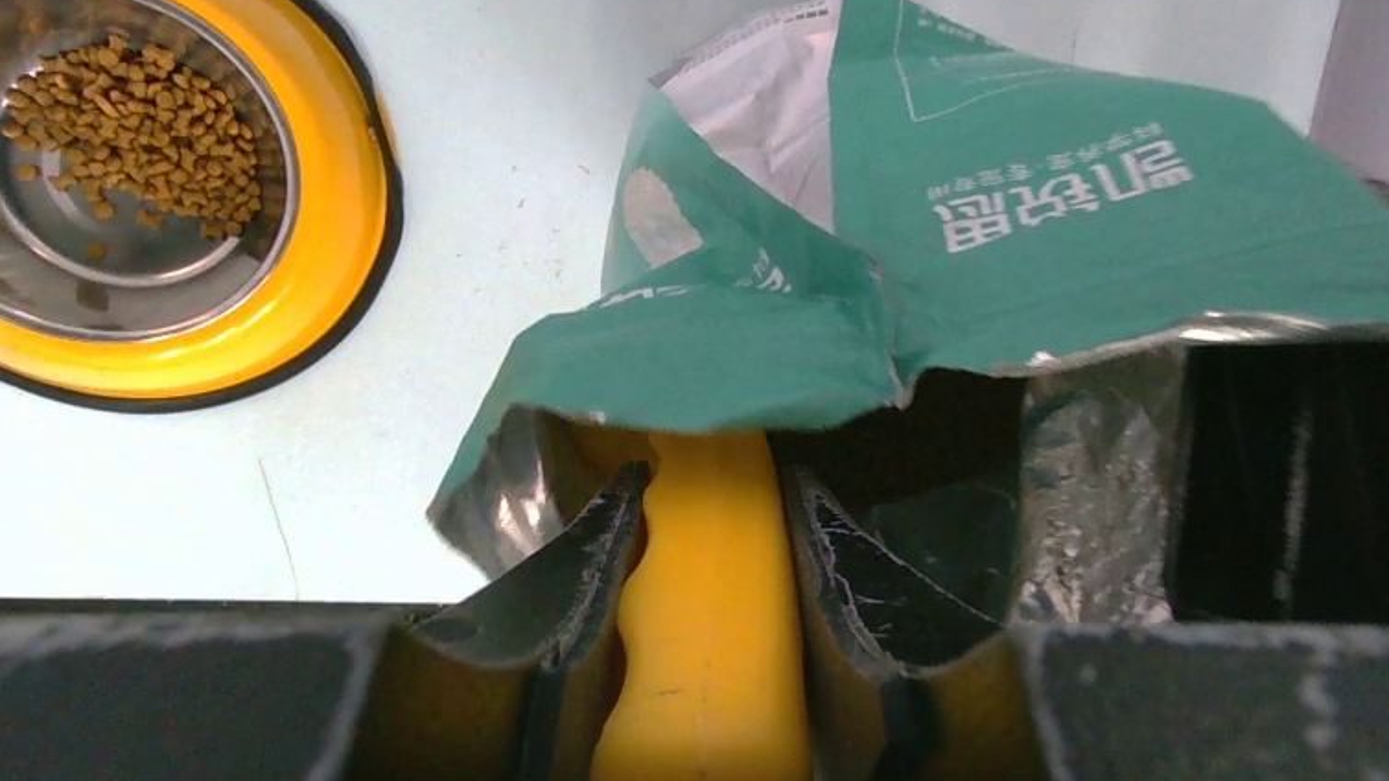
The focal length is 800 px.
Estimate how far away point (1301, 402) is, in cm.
11.2
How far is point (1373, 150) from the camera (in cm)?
64.1
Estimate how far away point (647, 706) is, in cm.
8.7
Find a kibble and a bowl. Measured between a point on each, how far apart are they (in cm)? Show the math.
Kibble: pixel (150, 137), depth ≈ 33.6 cm
Bowl: pixel (166, 277), depth ≈ 35.1 cm
Difference in the image plane ≈ 5.8 cm
Depth difference = 35.1 − 33.6 = 1.5 cm
Total distance = √(difference in the image plane² + depth difference²) = √(5.8² + 1.5²) = 6.0 cm
